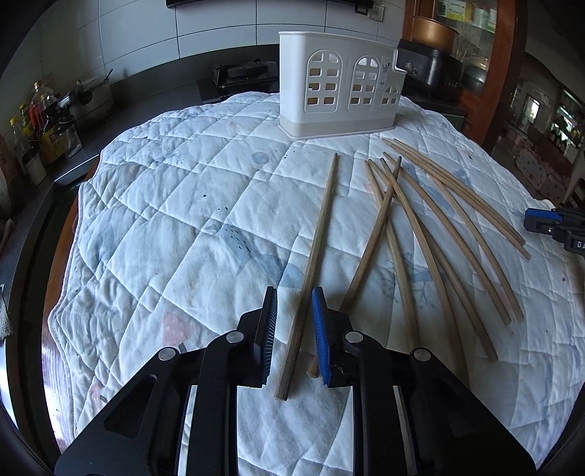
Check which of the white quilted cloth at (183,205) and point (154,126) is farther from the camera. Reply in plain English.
That's point (154,126).

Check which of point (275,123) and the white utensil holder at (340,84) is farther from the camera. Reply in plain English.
That's point (275,123).

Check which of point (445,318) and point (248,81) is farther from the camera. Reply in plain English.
That's point (248,81).

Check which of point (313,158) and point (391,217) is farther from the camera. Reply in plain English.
That's point (313,158).

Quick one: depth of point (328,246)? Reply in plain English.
The depth is 16.6 cm.

